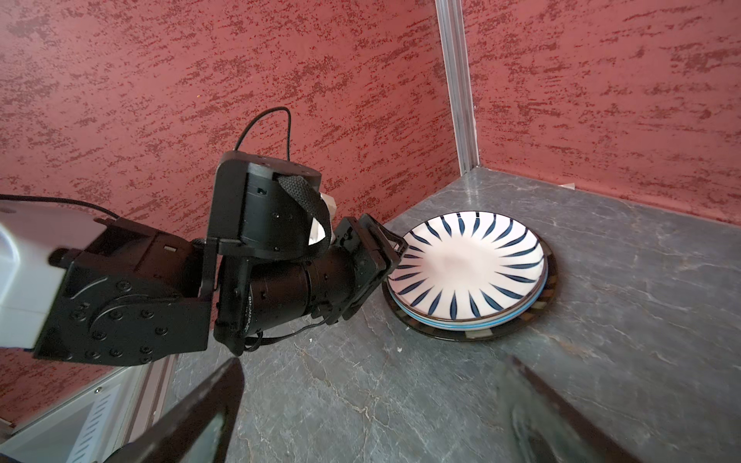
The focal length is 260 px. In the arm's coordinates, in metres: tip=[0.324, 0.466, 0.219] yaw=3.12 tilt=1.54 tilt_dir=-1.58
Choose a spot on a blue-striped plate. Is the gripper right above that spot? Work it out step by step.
Blue-striped plate: at (469, 274)
Where the gripper would land: below the image
Error right in the image: about 0.089 m
Error up in the image: about 0.212 m
Image right, in the arm's axes = (cos(yaw), sin(yaw)) = (cos(3.12), sin(3.12)) = (-1.000, 0.022)
Image up, in the arm's axes = (-sin(yaw), cos(yaw)) = (-0.022, -1.000)
Move = error right * image right + error up * image up = 0.089 * (-1.000, 0.022) + 0.212 * (-0.022, -1.000) = (-0.094, -0.210) m
Goal = tip + move = (0.324, 0.466) + (-0.094, -0.210) = (0.230, 0.256) m
Distance to move = sqrt((-0.094)^2 + (-0.210)^2) = 0.230 m
Lined up (within 0.02 m)? 0.230 >= 0.02, so no
